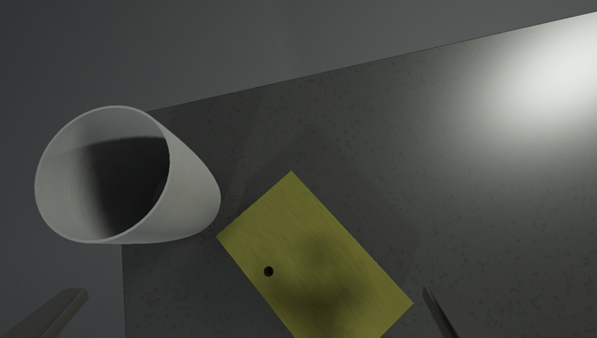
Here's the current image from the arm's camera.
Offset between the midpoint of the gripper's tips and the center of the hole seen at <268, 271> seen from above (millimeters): 24 millimeters
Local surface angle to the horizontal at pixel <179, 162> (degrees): 90°
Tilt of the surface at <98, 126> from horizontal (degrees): 90°
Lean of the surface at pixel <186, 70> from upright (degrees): 90°
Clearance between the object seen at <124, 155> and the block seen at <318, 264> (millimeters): 19 millimeters
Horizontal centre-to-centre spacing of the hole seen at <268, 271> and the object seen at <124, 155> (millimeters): 119 millimeters
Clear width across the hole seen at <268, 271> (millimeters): 9 millimeters
